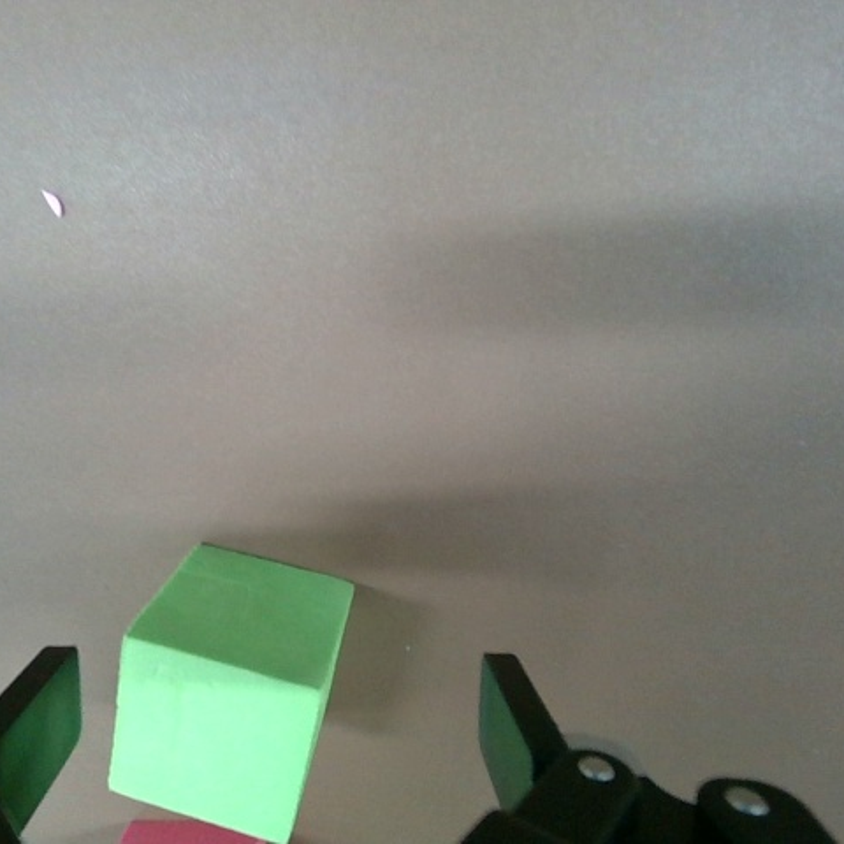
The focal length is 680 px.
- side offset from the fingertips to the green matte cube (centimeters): left by 1.6
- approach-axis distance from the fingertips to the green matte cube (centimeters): 2.7
